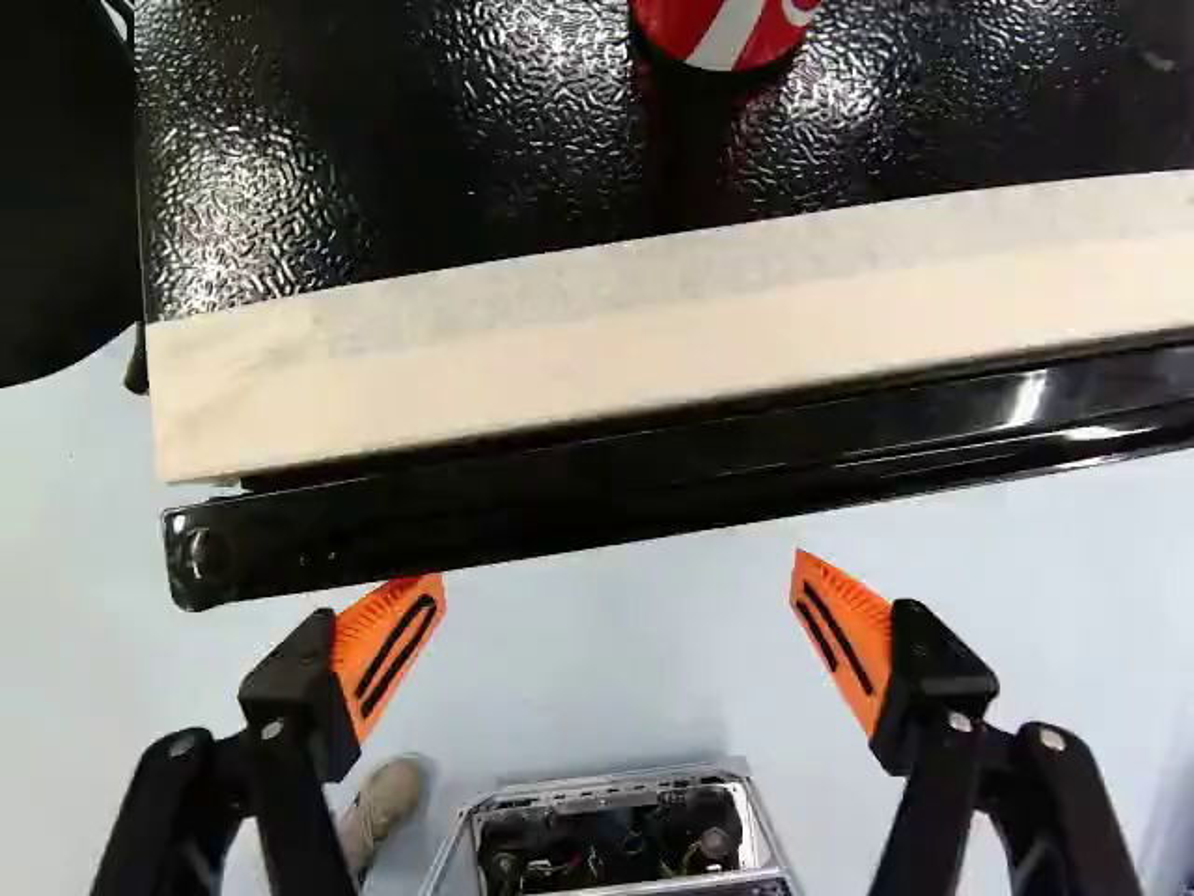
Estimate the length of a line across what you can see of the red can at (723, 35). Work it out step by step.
Real size ≈ 4.5 cm
Opposite edges: (646, 35), (803, 35)
Size in the image = 803 - 646 = 157 px
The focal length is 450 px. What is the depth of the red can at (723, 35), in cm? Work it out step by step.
Depth = focal length × real size / size in the image = 450 × 4.5 / 157 = 12.9 cm
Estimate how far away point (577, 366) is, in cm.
13.0
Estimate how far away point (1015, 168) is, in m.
0.13
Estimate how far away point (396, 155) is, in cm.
13.3
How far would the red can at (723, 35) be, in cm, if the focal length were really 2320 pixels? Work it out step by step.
Depth = focal length × real size / size in the image = 2320 × 4.5 / 157 = 66.5 cm
